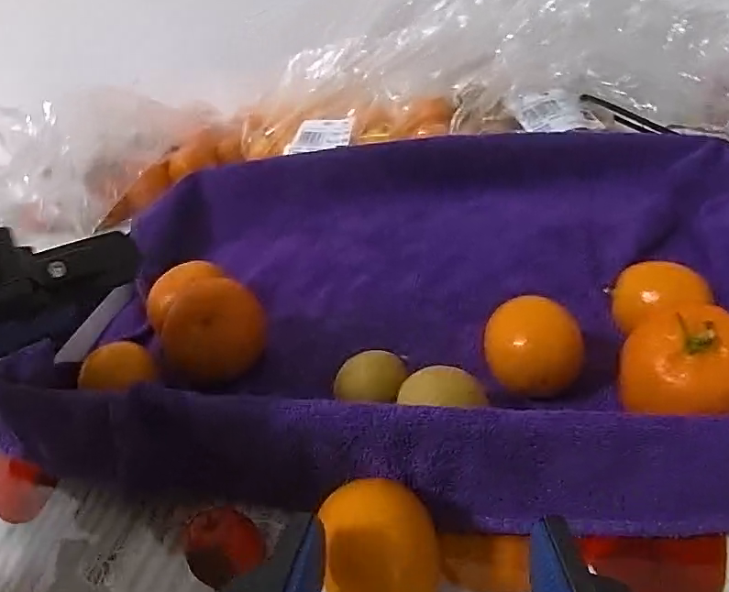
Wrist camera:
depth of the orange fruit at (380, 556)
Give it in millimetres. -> about 117 millimetres
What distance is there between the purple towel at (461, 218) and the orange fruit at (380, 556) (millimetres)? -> about 206 millimetres
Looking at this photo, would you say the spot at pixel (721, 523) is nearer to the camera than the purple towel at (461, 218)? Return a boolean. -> true
